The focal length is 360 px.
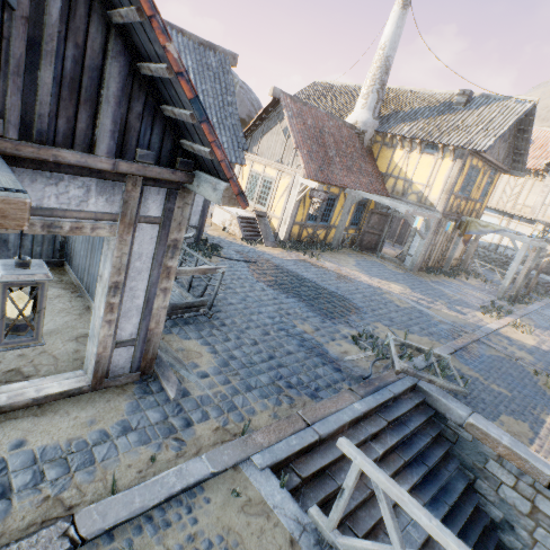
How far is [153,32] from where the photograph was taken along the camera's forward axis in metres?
2.66

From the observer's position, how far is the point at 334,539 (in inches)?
151

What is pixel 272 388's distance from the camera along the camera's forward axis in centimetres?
608

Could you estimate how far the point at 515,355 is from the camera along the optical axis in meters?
10.9

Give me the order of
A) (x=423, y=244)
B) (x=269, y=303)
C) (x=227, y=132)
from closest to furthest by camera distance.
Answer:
(x=269, y=303)
(x=227, y=132)
(x=423, y=244)

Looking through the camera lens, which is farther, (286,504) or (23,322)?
(286,504)

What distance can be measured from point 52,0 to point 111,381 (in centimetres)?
432

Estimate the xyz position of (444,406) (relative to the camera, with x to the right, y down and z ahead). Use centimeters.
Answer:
(331, 254, 739)

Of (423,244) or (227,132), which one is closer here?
(227,132)

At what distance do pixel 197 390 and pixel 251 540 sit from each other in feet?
7.07

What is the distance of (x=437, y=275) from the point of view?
18354 millimetres

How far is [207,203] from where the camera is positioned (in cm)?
1121

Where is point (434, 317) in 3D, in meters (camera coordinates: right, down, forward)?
(5.15, 1.32, 12.02)

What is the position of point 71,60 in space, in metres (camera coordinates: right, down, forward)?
(-1.74, -1.84, 2.90)

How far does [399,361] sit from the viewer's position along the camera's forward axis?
315 inches

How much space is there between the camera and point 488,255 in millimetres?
26401

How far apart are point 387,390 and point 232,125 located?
8161 mm

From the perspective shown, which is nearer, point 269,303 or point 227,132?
point 269,303

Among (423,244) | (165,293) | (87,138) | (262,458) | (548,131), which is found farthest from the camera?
(548,131)

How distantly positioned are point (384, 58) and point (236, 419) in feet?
59.8

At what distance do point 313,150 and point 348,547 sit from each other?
43.8ft

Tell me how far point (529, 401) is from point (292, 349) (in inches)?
220

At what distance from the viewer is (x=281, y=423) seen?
5315 millimetres
